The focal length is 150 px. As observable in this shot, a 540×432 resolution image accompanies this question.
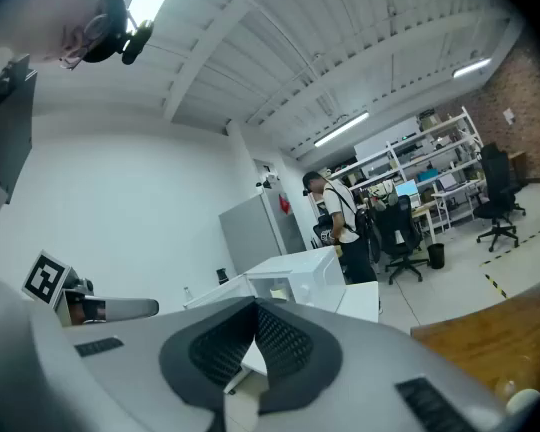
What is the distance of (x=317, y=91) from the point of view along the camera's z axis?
1.84 m

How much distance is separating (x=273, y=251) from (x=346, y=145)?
3.55 m

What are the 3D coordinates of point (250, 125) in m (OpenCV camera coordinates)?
(-0.296, -1.491, 2.270)

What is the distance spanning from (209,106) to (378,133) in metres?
4.12

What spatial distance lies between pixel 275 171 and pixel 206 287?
1.86 meters

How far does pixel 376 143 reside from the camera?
348.9 cm

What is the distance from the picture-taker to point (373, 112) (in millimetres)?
2747

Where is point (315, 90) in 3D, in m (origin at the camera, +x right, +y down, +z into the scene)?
(0.700, -1.835, 1.841)

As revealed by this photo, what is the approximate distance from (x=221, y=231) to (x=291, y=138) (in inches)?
110.11

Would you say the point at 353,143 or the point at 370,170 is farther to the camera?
the point at 370,170

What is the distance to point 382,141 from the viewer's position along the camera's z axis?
11.094ft

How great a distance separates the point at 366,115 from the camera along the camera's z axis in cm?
223.3

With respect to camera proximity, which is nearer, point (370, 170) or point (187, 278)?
point (187, 278)

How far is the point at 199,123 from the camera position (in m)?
1.79

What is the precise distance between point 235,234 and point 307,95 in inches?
88.32

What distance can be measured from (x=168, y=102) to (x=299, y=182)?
116.22 inches

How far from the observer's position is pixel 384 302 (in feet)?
4.52

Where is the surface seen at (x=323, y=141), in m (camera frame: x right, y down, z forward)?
(1.079, -1.479, 2.805)

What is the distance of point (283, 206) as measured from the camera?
1.32 metres

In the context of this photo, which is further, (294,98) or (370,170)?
(370,170)

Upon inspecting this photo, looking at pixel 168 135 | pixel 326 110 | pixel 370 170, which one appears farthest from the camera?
pixel 370 170

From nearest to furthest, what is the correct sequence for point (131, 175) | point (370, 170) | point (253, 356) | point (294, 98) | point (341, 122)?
point (253, 356) < point (131, 175) < point (294, 98) < point (341, 122) < point (370, 170)

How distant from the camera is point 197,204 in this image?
4.518ft
